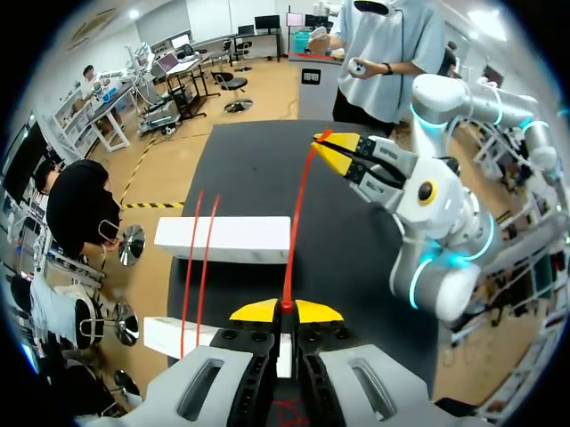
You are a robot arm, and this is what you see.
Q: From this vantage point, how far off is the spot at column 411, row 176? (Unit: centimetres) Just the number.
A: 18.8
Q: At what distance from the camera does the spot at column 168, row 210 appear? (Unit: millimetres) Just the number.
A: 1378
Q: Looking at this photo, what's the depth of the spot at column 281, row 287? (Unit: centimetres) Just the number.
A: 38.6
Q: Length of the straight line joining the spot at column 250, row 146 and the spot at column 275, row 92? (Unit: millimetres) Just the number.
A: 2277
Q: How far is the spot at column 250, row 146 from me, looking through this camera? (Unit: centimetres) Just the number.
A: 58.2
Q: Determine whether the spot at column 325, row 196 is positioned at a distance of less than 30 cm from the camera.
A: no
